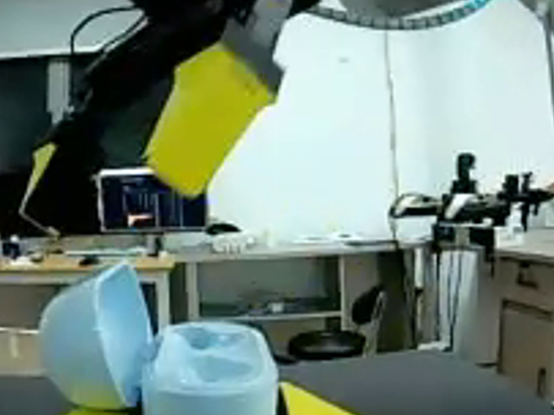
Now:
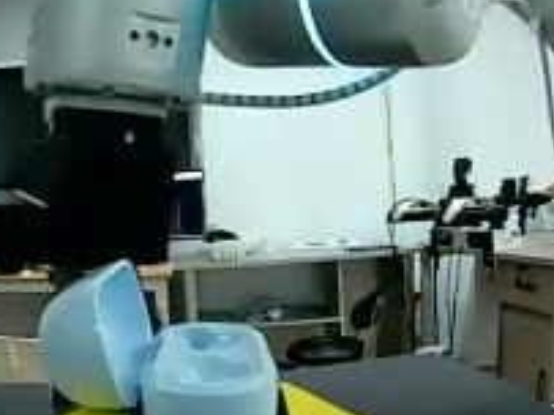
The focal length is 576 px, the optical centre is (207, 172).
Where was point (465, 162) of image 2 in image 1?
[468, 158]
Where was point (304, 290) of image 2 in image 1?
[305, 284]
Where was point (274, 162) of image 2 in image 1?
[277, 155]
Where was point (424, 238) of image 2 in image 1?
[426, 234]
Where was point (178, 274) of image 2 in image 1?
[180, 266]
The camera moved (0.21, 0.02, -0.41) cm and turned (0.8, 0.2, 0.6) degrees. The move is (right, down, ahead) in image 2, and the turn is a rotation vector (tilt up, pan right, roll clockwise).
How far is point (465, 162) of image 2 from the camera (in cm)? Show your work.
Match in image 1: (468, 158)
Lens distortion: too large to triangulate
Depth by eye ≈ 221.9 cm
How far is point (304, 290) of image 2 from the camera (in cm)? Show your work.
Match in image 1: (305, 284)
Lens distortion: small
Corrected for the turn = (305, 284) rotated by (-0.8, -0.2, -0.6) degrees = (304, 291)
Shift in y = 291 − 290 = 1 px, too small to triangulate
Depth by eye ≈ 284.3 cm
